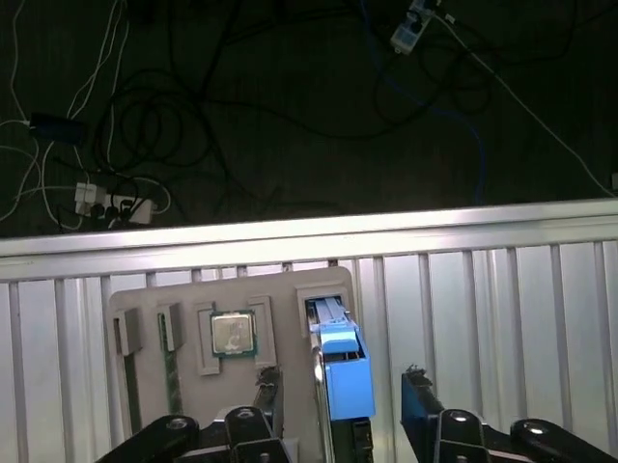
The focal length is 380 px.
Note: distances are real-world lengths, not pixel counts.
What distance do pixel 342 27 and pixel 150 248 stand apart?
40.29 inches

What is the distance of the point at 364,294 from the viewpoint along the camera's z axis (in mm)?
330

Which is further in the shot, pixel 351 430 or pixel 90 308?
pixel 90 308

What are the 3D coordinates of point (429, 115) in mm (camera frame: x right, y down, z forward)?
(355, -357, 1124)

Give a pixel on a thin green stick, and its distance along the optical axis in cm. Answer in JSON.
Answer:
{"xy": [173, 371], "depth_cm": 30.9}

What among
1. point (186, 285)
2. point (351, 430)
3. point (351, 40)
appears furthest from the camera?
point (351, 40)

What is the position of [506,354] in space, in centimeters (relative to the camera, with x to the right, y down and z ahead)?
(17.3, 10.4, 33.1)

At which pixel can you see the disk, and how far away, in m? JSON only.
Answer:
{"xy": [347, 362], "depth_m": 0.174}

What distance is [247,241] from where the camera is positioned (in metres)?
0.33

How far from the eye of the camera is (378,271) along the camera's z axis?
0.33 metres

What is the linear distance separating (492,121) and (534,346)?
978mm

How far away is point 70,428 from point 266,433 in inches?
12.70

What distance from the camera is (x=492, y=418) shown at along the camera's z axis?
330mm

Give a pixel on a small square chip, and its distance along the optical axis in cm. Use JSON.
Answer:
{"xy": [233, 334], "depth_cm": 30.9}

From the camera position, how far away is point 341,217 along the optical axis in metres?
0.33

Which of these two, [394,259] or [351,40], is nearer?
[394,259]

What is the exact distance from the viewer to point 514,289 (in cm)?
33.2

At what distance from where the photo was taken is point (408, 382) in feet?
0.44

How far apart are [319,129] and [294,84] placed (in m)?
0.15

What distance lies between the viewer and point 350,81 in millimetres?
1115
